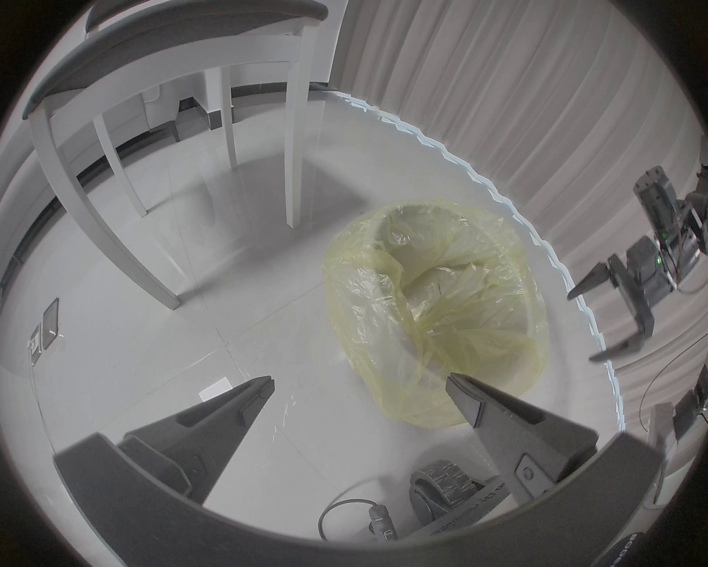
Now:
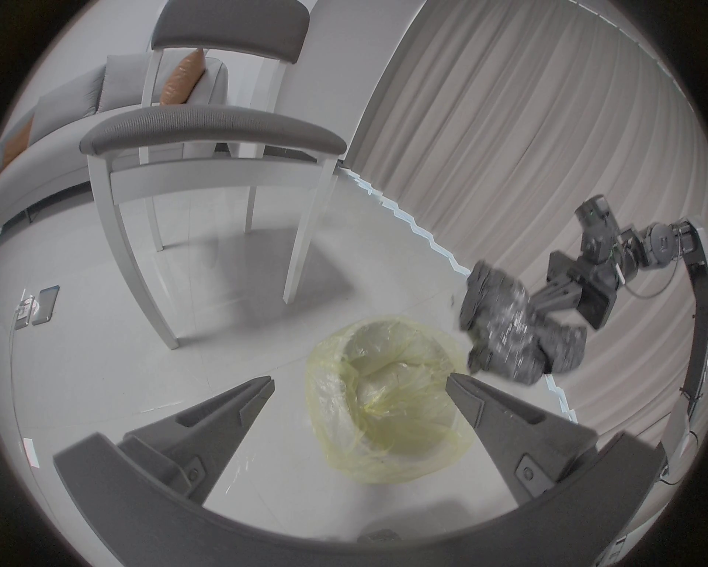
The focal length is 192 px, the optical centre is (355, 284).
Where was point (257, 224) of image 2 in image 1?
[243, 158]
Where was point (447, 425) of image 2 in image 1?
[522, 332]
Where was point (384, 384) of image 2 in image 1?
[423, 299]
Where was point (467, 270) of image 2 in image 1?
[487, 180]
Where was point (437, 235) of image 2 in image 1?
[450, 145]
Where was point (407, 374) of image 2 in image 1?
[452, 280]
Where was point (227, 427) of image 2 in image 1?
on the gripper
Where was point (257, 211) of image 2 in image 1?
[239, 146]
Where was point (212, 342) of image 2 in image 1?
[215, 289]
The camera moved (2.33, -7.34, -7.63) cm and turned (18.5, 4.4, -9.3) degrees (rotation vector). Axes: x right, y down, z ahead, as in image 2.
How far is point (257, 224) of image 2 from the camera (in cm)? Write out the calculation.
Same point in image 1: (243, 158)
Lens distortion: too large to triangulate
Estimated depth: about 73.5 cm
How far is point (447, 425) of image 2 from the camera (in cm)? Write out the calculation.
Same point in image 1: (522, 332)
Lens distortion: too large to triangulate
Estimated depth: about 23.1 cm
